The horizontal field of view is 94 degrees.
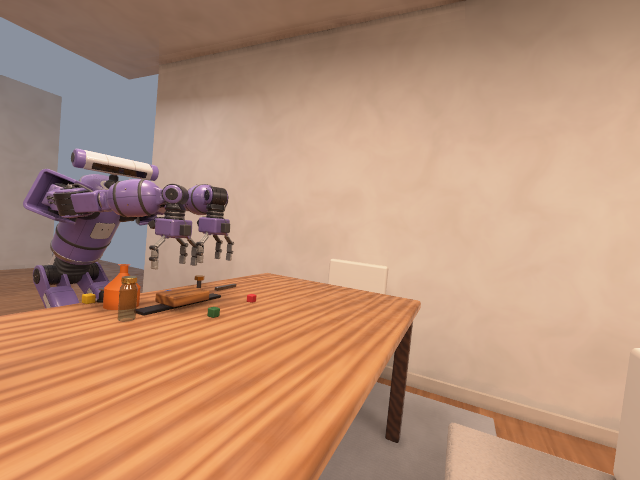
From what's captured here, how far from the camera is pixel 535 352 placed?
76.94 inches

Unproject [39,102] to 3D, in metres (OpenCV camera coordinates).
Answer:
(-4.351, -2.133, 4.641)

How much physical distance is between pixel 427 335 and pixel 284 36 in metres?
2.868

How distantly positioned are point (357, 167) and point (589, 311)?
1816 mm

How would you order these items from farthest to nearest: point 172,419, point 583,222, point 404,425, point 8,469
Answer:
point 583,222 → point 404,425 → point 172,419 → point 8,469

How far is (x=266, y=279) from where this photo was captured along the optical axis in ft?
5.762

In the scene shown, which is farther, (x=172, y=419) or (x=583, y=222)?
(x=583, y=222)

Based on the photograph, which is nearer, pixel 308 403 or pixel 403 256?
pixel 308 403

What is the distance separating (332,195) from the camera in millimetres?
2570

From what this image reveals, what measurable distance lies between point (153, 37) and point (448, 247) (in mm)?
3403

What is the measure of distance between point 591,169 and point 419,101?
118.4 cm

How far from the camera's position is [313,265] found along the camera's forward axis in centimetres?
264.4

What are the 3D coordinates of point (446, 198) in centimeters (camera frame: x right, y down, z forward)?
(92.4, -30.3, 218.6)

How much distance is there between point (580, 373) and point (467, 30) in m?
2.405

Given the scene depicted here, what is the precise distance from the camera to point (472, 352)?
6.922ft

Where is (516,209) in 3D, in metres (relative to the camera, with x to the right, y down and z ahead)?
(1.315, -0.204, 2.002)

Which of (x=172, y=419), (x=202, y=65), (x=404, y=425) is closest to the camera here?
(x=172, y=419)

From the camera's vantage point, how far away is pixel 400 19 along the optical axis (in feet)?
7.653

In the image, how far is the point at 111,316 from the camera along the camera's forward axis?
3.008 ft

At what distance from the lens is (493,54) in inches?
81.24

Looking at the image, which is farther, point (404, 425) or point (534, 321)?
point (534, 321)

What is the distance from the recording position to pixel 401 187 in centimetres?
232.4

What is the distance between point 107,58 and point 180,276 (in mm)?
2680
